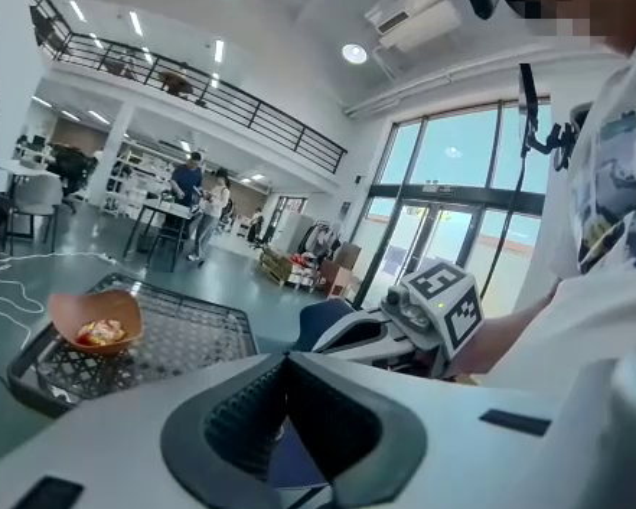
<question>For my depth test, please say which of the black-railed mezzanine balcony seen at (x=199, y=97) and point (x=307, y=113) is the farther object.</question>
<answer>point (x=307, y=113)</answer>
<question>Point (x=336, y=75) is how far from the camera in m? Number only.</question>
<answer>4.60</answer>
<question>Find the depth of point (x=450, y=235). Give it in m. Number only.</question>
<answer>3.31</answer>
<question>Let me check the distance from point (x=450, y=235) to the black-railed mezzanine balcony seen at (x=199, y=97). Give it in m. Number only.</question>
<answer>5.69</answer>
<question>Please identify which of point (x=328, y=204) and point (x=160, y=343) is nearest the camera.</question>
<answer>point (x=160, y=343)</answer>
